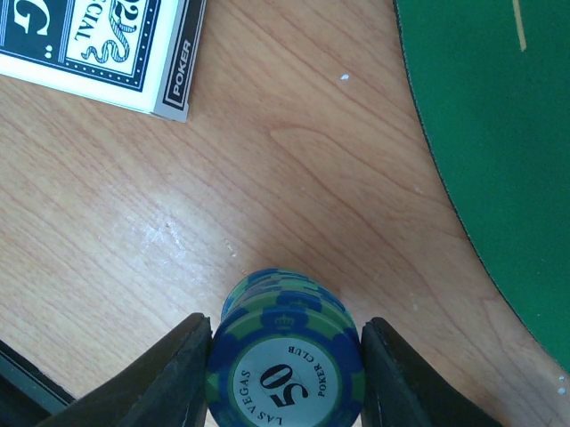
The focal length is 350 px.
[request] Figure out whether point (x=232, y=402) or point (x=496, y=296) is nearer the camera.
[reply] Point (x=232, y=402) sits closer.
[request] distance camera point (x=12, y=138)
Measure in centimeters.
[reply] About 12.0 centimetres from the camera.
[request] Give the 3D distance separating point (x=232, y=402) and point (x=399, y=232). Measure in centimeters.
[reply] Just about 7.4 centimetres.
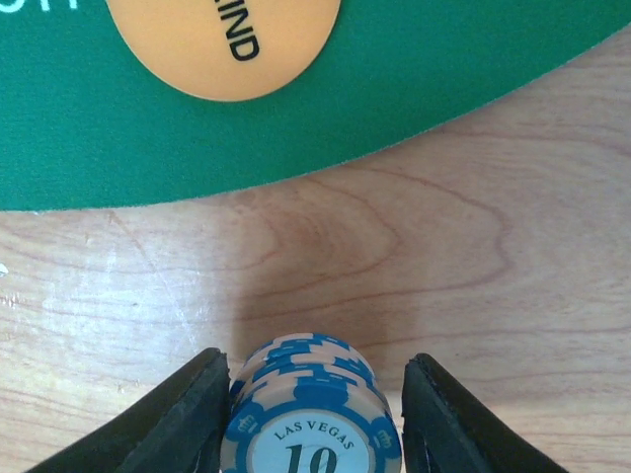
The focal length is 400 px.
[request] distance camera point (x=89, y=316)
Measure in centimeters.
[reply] About 10.4 centimetres from the camera.
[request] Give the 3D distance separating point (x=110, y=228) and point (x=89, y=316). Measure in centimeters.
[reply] Just about 2.5 centimetres.
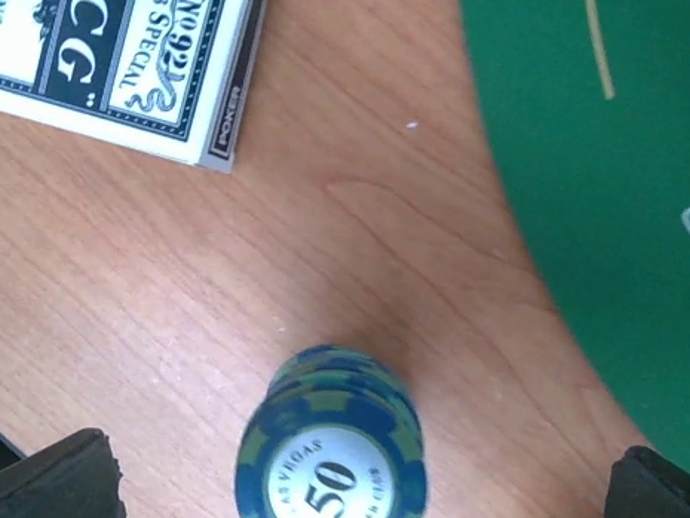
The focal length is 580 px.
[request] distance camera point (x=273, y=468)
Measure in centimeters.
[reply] About 11.9 centimetres from the camera.
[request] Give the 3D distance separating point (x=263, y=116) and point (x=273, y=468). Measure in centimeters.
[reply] Just about 10.0 centimetres.
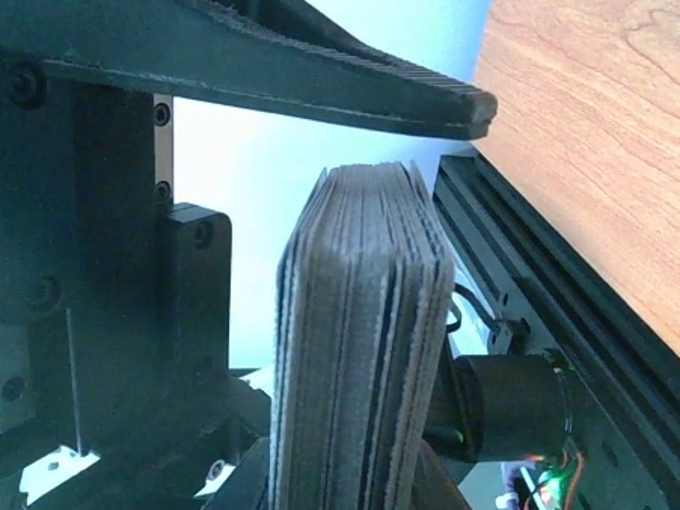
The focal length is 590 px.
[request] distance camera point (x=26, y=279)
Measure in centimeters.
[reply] About 11.2 centimetres from the camera.
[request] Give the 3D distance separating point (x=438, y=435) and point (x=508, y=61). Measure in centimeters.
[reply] Just about 28.4 centimetres.
